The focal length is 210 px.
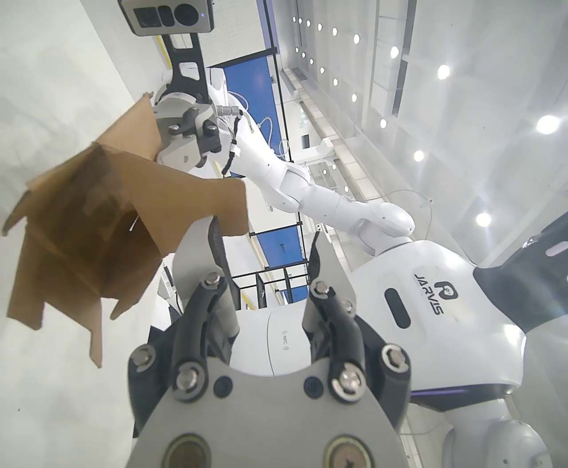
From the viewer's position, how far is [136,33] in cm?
15.5

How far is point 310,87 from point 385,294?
7179mm

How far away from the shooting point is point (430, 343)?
1.000ft

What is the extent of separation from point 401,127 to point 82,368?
5.280 m

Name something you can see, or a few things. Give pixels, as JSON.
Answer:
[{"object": "carton", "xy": [89, 221]}]

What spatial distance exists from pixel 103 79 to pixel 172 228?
476 millimetres

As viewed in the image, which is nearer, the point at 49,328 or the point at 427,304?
the point at 49,328

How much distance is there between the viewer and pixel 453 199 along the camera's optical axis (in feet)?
11.639

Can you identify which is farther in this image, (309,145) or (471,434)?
(309,145)

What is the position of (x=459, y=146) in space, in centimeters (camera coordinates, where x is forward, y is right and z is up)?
(314.7, 295.1, 144.0)

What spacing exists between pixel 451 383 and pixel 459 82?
4272mm

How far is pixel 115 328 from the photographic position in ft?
1.031

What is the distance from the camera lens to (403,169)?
442.0 centimetres

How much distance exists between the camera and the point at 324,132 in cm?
594.9

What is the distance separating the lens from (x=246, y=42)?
7.380 ft

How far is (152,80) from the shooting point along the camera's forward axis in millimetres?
1913

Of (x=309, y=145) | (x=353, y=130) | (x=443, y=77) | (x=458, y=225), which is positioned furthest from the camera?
(x=309, y=145)

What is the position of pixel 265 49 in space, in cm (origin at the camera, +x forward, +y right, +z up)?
(230.2, -6.5, 213.1)
